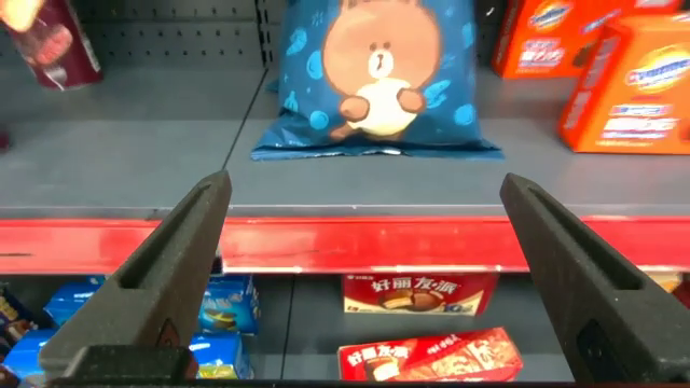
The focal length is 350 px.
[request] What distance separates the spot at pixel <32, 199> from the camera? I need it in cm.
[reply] 26.1
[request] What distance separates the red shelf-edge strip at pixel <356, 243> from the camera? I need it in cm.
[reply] 25.9
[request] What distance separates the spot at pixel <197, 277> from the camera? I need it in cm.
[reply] 9.6
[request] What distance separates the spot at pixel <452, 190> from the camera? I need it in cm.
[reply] 27.1
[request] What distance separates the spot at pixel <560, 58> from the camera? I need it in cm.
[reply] 43.8
